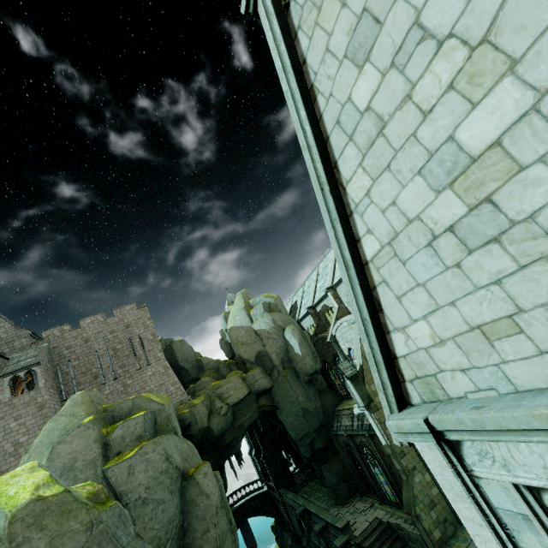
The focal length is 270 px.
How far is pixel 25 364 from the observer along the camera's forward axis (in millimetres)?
23891

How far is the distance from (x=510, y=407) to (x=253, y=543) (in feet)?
182

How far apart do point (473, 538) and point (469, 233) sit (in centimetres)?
358

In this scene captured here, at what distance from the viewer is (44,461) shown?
48.6ft

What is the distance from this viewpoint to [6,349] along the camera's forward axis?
25969 mm

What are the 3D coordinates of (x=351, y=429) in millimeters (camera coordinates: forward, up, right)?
(24906, -14127, 7044)

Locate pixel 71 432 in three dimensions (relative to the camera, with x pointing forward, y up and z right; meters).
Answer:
(15.40, -8.93, -11.38)

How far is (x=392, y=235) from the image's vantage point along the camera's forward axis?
3410mm

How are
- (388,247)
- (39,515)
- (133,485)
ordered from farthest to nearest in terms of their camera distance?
(133,485)
(39,515)
(388,247)

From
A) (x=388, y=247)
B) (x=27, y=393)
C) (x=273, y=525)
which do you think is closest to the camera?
(x=388, y=247)

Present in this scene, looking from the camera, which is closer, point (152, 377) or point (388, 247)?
point (388, 247)

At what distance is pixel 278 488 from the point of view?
3675cm

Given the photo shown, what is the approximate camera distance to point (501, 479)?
285 cm

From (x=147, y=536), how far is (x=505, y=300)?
18.6 metres

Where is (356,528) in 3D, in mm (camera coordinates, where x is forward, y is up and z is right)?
(22109, -20555, 6667)

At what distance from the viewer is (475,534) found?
3186 millimetres

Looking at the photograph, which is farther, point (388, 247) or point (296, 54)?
point (296, 54)

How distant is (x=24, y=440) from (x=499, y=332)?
31.0 m

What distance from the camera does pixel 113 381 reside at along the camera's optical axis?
27.0m

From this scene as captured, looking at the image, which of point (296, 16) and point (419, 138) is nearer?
point (419, 138)

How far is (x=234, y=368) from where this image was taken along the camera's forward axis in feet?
111

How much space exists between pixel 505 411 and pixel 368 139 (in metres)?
3.14

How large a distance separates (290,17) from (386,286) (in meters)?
3.91
